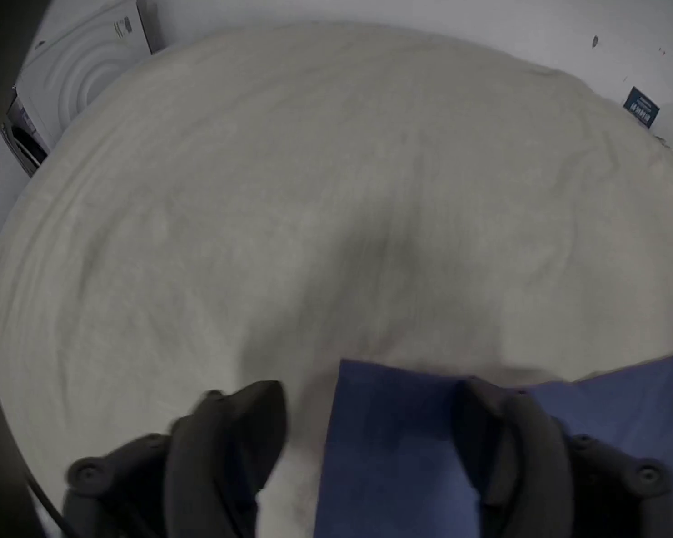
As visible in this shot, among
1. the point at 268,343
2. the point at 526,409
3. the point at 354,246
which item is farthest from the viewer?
the point at 354,246

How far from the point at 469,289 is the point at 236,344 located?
0.416 feet

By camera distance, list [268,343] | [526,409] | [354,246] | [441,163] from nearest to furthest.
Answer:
[526,409]
[268,343]
[354,246]
[441,163]

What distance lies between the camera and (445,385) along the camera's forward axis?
11.2 cm

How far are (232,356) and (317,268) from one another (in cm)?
6.5

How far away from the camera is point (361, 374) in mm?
115

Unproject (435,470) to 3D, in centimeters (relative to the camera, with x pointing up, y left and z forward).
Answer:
(-10.0, -4.5, 9.4)

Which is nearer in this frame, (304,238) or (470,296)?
(470,296)

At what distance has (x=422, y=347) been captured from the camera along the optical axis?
0.382ft

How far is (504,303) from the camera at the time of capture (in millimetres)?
122

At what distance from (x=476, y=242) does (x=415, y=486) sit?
0.141 meters

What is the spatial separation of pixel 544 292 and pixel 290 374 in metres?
0.154

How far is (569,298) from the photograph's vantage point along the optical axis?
119mm

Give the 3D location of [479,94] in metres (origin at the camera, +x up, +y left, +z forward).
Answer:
(0.223, -0.173, 0.240)

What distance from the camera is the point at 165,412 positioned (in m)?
0.108

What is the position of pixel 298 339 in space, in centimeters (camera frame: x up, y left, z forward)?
(-3.4, 1.9, 12.3)

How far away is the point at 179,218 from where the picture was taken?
0.539ft

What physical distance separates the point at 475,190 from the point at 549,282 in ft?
0.270

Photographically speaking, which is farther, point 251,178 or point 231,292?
point 251,178

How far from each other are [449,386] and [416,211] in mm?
104

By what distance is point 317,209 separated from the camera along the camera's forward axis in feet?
0.514

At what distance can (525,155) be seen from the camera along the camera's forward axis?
0.593ft

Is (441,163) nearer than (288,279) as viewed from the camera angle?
No
